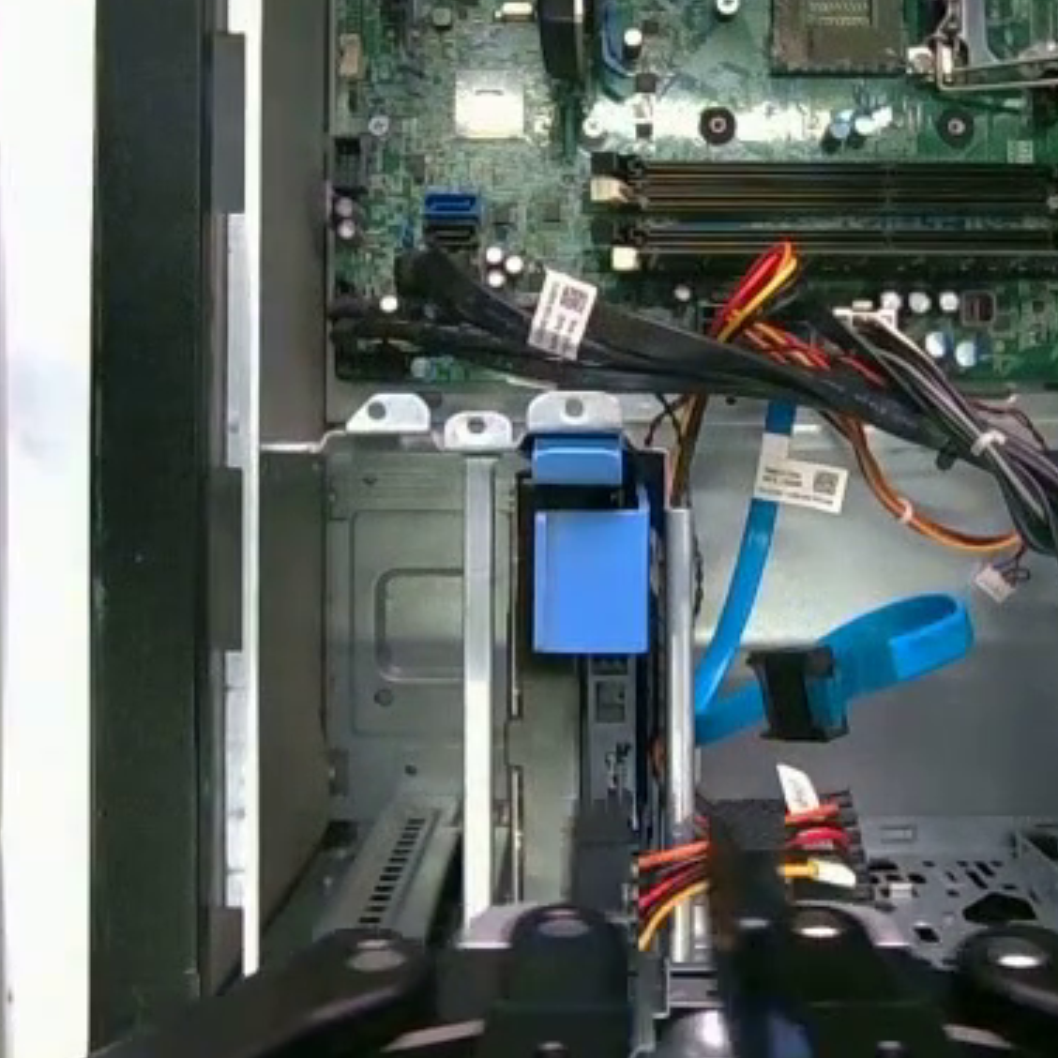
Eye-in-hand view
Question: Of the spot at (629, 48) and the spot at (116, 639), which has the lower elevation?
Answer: The spot at (629, 48) is lower.

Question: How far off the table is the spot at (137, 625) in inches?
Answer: Its height is 6.9 inches.

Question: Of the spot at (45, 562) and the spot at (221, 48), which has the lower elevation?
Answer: The spot at (45, 562) is lower.

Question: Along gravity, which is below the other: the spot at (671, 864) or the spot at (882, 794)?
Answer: The spot at (882, 794) is lower.

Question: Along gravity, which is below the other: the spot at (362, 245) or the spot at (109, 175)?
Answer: The spot at (362, 245) is lower.

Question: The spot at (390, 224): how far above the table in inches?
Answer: It's 0.7 inches up.

